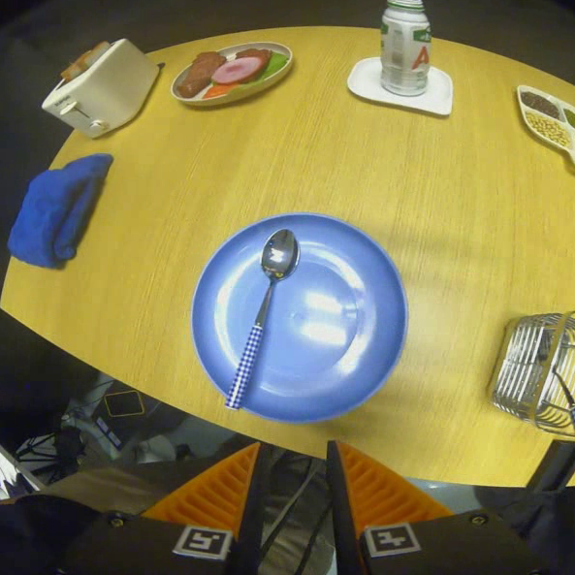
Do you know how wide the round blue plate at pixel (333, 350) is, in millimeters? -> roughly 201 millimeters
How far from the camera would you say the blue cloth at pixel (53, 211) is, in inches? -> The depth is 12.8 inches.
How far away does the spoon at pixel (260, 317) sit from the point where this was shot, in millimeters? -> Its depth is about 302 millimeters.
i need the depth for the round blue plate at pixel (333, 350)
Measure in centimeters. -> 29.5 centimeters from the camera.
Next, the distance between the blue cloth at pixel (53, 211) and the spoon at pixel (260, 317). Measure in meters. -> Looks like 0.364 meters.
